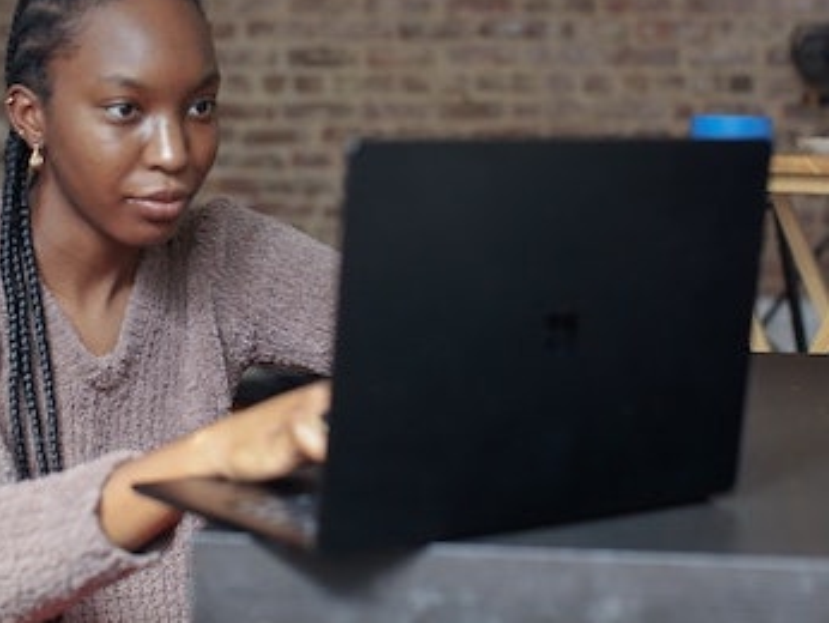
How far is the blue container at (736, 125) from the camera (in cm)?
260.9
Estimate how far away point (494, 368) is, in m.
0.917
